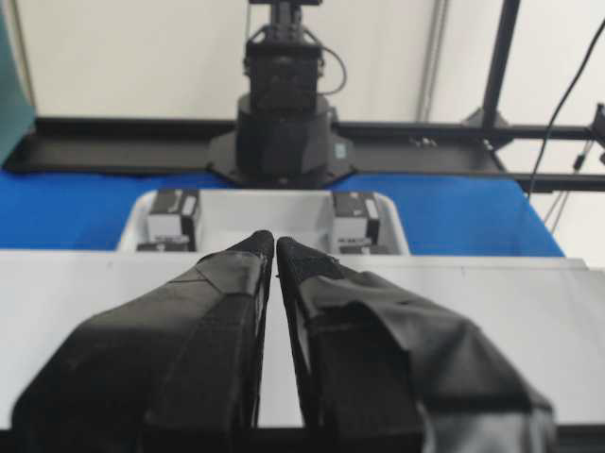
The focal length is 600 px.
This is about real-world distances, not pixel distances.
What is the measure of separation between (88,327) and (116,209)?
0.640 m

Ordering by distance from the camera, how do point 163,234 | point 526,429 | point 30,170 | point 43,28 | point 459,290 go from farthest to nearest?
point 43,28 > point 30,170 > point 163,234 > point 459,290 > point 526,429

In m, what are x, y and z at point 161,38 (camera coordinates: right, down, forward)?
(-0.253, -0.358, 1.162)

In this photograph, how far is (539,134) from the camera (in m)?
0.894

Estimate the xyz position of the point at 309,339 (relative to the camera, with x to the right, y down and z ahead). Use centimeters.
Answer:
(0.2, 1.4, 7.3)

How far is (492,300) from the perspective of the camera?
399mm

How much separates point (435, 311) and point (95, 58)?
48.26 inches

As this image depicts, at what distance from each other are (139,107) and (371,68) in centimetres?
47.5

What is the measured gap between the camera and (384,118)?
4.153ft

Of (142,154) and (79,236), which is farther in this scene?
(142,154)

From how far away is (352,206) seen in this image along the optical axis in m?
0.584

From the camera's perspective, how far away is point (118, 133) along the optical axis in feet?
2.809

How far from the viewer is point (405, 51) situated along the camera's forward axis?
46.81 inches

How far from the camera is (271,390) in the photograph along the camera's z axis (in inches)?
13.35

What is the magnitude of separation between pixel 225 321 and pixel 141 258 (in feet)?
1.223

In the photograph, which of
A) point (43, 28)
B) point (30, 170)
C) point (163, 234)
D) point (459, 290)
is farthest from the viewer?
point (43, 28)

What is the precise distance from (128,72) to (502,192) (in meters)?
0.788

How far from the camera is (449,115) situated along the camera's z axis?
49.65 inches

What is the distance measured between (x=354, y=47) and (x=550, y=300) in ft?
2.899

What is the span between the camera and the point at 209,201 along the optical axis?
0.617 meters

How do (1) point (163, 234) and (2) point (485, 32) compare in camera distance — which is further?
(2) point (485, 32)

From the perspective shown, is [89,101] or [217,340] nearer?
[217,340]

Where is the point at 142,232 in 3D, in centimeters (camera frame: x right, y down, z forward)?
(-14.5, 1.0, 58.5)
